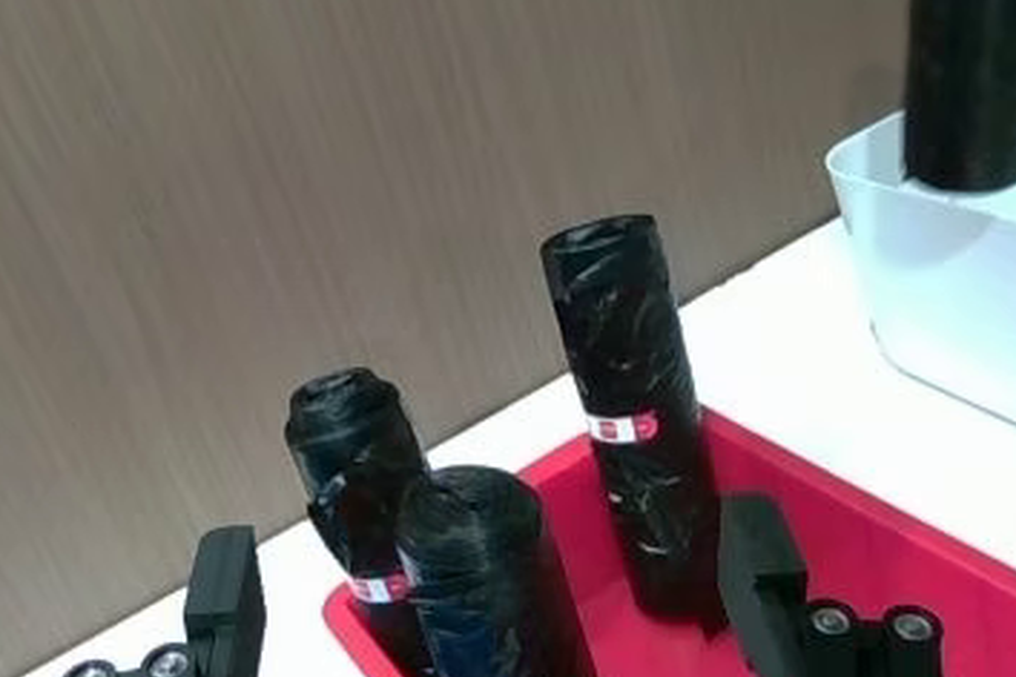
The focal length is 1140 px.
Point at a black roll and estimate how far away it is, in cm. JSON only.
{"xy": [500, 621], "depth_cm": 29.1}
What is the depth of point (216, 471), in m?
0.58
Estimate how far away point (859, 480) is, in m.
0.51
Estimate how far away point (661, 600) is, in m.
0.46
